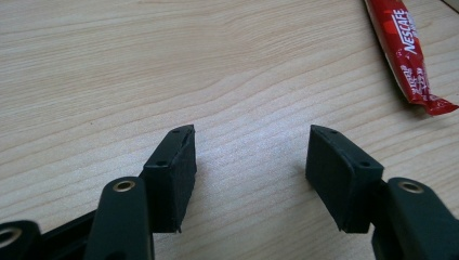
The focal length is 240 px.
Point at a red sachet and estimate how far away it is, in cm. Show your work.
Location: (407, 49)
Opposite edges: (390, 65), (421, 49)
Apparent size = √((421 − 390)² + (65 − 49)²) = 35 px
Actual size ≈ 1.9 cm
Distance = focal length × actual size ÷ apparent size = 240 × 1.9 ÷ 35 = 13.0 cm
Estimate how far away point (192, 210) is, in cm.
10.1
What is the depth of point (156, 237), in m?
0.095
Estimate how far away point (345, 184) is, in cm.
6.7
